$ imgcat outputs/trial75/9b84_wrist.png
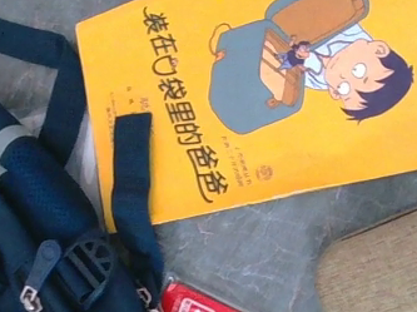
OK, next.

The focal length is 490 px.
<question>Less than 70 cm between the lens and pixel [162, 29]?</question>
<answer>yep</answer>
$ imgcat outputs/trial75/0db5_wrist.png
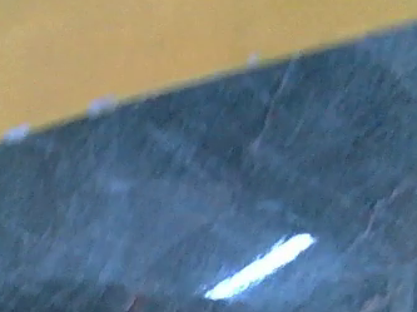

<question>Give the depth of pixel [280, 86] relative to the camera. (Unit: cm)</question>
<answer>7.4</answer>
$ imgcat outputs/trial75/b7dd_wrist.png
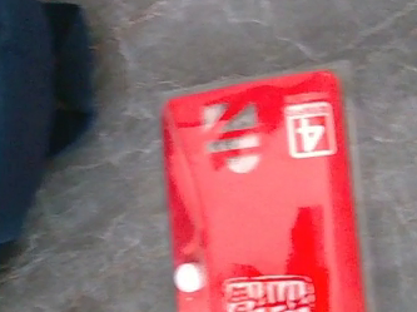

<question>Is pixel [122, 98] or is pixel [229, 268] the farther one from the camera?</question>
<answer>pixel [122, 98]</answer>
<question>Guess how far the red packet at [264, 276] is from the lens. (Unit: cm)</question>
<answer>20.2</answer>
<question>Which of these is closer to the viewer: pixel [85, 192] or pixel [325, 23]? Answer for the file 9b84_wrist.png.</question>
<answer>pixel [325, 23]</answer>
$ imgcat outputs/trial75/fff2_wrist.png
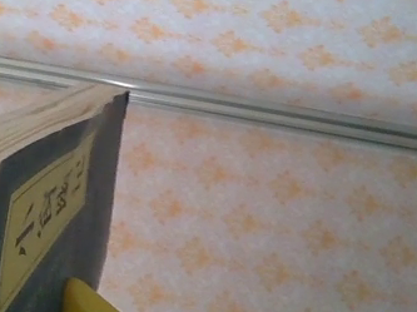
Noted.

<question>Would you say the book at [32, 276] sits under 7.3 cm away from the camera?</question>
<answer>nope</answer>
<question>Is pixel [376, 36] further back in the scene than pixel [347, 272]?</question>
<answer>nope</answer>
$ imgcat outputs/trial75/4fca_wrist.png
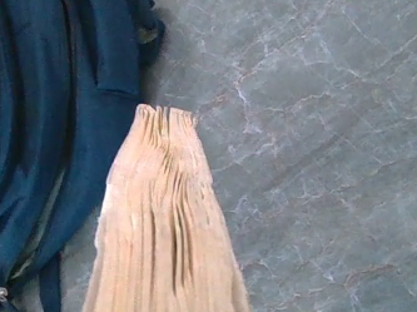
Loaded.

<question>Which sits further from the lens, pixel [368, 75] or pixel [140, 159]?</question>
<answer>pixel [368, 75]</answer>
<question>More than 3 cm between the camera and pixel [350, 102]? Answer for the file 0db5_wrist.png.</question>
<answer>yep</answer>
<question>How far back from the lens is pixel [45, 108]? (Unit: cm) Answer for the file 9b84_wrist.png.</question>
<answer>34.9</answer>
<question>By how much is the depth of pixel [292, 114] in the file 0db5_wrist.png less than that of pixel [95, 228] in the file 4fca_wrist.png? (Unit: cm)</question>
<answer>35.1</answer>
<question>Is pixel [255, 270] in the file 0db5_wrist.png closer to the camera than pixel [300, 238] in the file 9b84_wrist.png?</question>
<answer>yep</answer>
